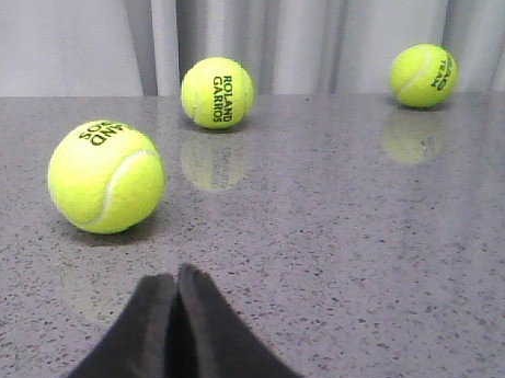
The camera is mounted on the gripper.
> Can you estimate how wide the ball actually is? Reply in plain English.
Around 6.7 centimeters, I'd say.
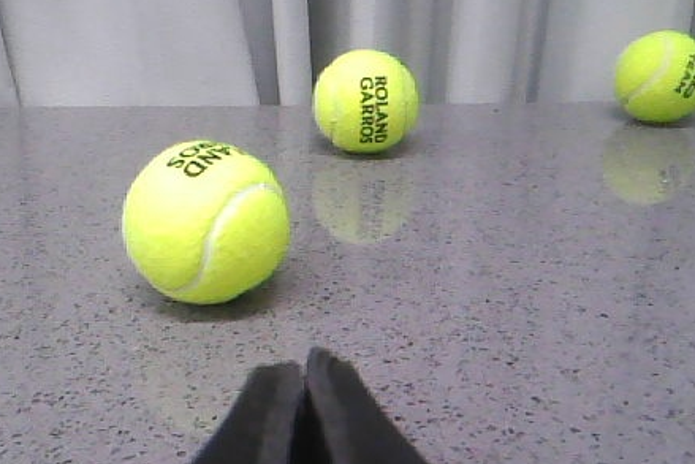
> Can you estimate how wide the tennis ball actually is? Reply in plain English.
Around 6.9 centimeters, I'd say.
